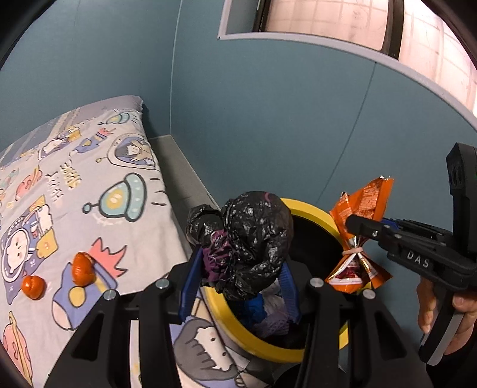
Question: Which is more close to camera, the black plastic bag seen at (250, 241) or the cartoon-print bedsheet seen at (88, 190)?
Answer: Closer: the black plastic bag

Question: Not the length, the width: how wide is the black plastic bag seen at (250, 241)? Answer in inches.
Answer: It measures about 2.3 inches.

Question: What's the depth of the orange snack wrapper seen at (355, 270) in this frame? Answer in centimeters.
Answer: Estimated at 16.1 centimeters.

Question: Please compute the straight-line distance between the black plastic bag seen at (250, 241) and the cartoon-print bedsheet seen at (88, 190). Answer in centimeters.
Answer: Close to 46.1 centimeters.

